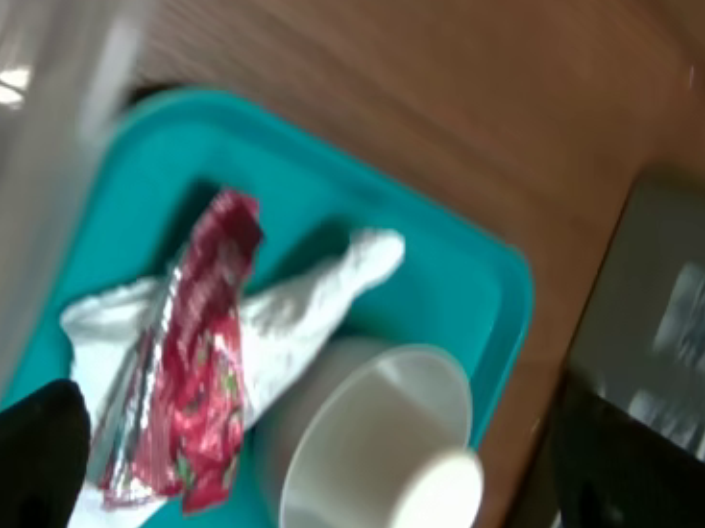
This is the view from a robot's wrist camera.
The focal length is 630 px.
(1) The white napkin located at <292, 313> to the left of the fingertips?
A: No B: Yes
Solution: B
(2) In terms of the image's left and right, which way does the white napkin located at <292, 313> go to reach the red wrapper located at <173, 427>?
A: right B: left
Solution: B
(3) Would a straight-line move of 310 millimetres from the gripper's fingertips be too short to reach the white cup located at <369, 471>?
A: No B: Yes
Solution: A
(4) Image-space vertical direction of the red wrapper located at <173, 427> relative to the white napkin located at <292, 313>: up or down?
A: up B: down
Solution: B
